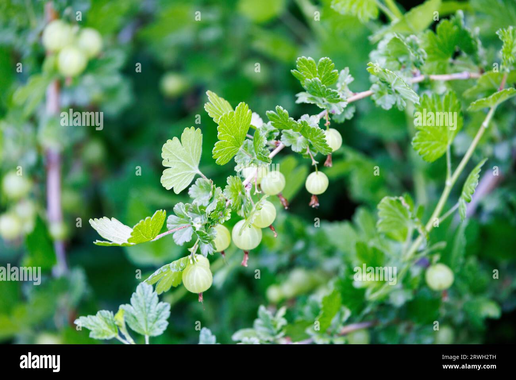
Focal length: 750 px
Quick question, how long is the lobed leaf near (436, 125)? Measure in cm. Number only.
3.6
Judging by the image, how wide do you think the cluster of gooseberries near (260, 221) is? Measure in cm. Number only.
5.8
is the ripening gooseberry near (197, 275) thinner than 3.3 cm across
yes
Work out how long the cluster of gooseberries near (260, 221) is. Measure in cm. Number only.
10.0
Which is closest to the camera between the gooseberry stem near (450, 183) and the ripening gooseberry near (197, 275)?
ripening gooseberry
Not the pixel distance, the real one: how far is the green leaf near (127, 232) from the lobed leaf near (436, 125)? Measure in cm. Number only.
16.2
